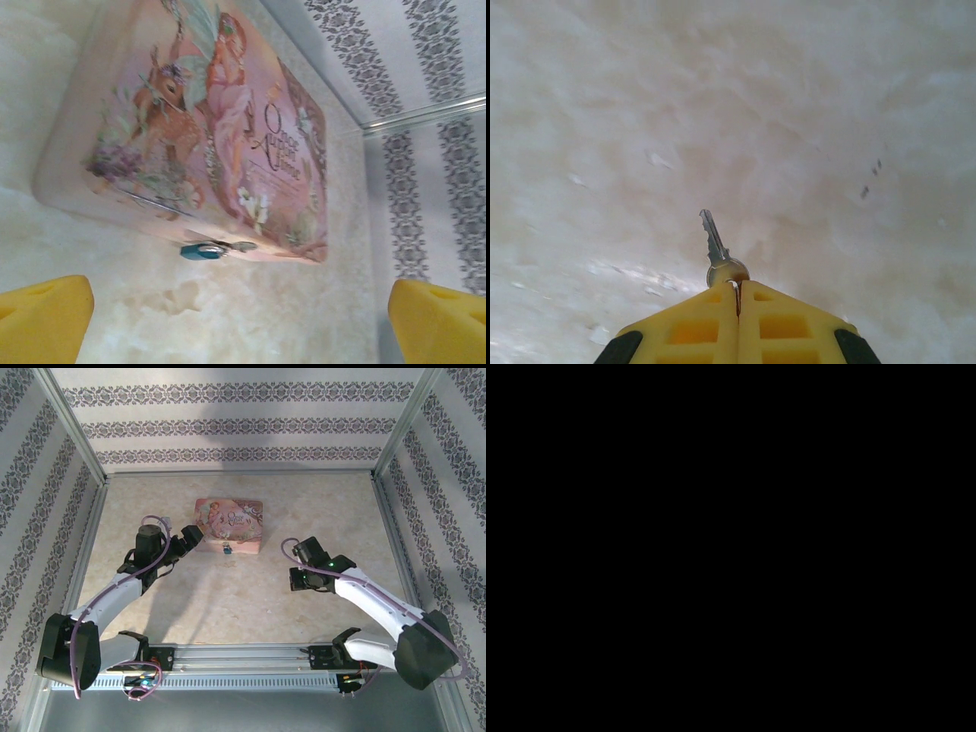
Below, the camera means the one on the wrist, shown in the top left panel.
(1) how far do I still have to push forward to be even with the padlock at (201, 251)
Solution: around 0.118 meters
(2) Where is the padlock at (201, 251) left-right relative to the gripper fingers, and how far?
Solution: left: 0.030 meters
